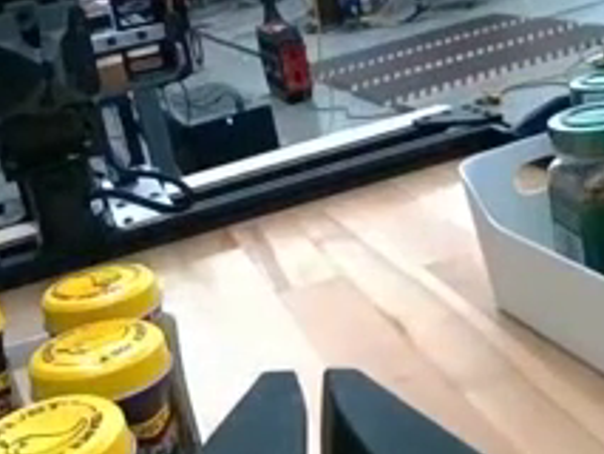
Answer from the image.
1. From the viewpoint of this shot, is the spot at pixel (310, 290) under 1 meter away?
Yes.
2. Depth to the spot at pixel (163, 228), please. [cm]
75.2 centimeters.
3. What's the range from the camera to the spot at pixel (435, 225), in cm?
66.0 centimeters.
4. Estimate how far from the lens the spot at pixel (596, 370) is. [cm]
44.5 centimeters.
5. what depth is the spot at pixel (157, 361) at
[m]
0.307 meters.
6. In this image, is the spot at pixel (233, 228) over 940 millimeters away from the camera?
No.
